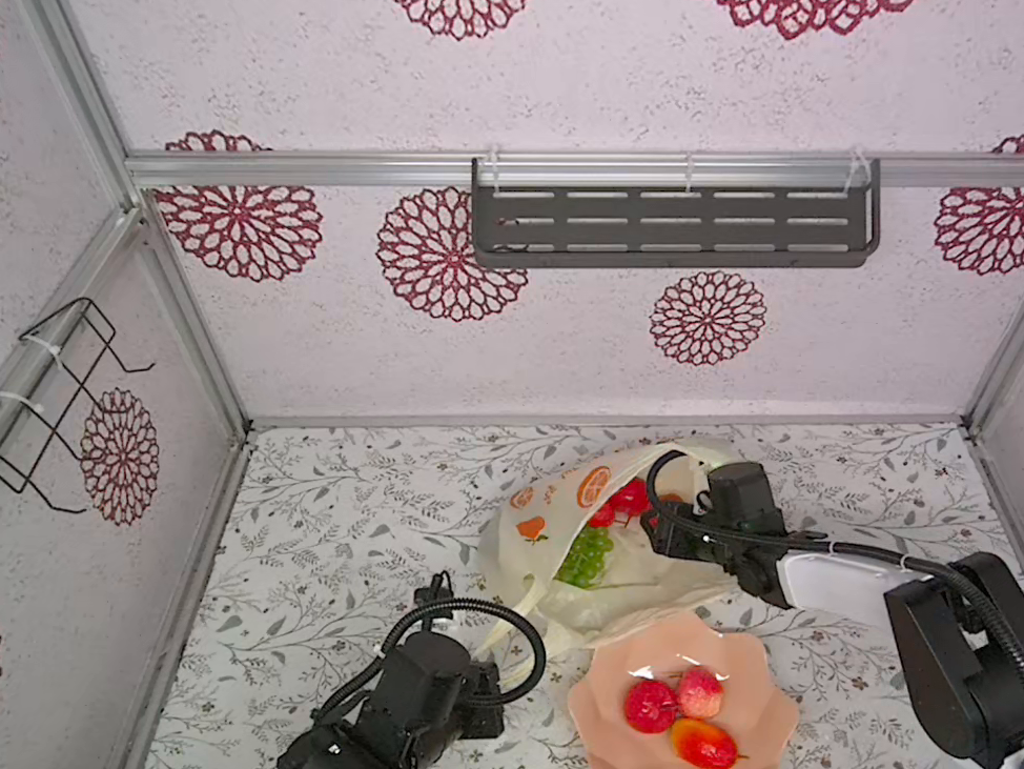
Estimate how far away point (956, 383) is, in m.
1.249
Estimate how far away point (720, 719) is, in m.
0.911
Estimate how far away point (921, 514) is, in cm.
113.0
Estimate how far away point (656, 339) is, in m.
1.179
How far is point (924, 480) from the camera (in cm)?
117.3
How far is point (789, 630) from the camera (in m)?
1.010
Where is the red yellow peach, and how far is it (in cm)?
(702, 693), 88.5 cm
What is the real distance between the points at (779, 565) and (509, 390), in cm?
62.3
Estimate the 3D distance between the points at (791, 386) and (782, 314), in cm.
15.5
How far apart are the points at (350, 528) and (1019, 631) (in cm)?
83.9
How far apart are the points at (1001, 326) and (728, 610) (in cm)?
60.1
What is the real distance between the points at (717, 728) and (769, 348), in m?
0.586
